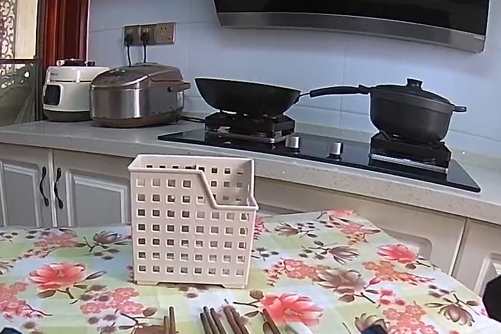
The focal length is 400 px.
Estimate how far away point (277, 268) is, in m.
0.545
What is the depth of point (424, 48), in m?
1.046
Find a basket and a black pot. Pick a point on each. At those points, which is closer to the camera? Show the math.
Basket: at (192, 208), depth: about 44.7 cm
Black pot: at (406, 112), depth: about 82.6 cm
Comparison: 44.7 < 82.6
Closer to the camera: basket
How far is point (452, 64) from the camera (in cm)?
101.3
